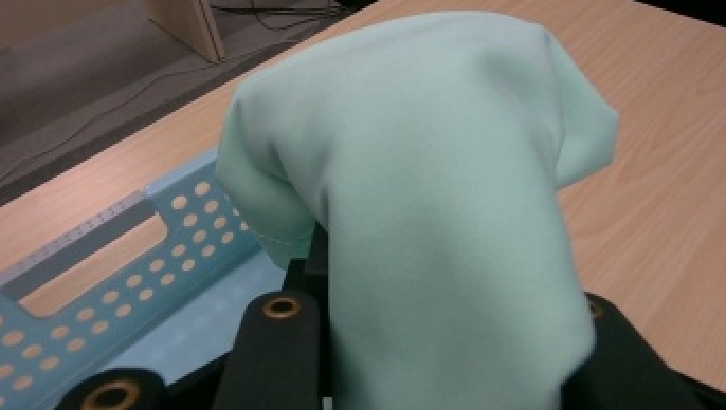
Is the cloth at [426, 222] or the surface at [53, 290] the nearer one? -> The cloth at [426, 222].
Which is nearer to us in this shot, the surface at [724, 309] or the surface at [62, 144]? -> The surface at [724, 309].
Looking at this photo, what's the depth of the surface at [161, 313] (mm)? -> 295mm.
For this image, determine the depth of the surface at [276, 176]. [mm] -> 100mm.
Which is farther from the spot the photo was taken from, the surface at [11, 212] or the surface at [468, 225]? -> The surface at [11, 212].
Measure how far the surface at [161, 313] and the cloth at [426, 222] are from each other. [mm] -> 273mm.
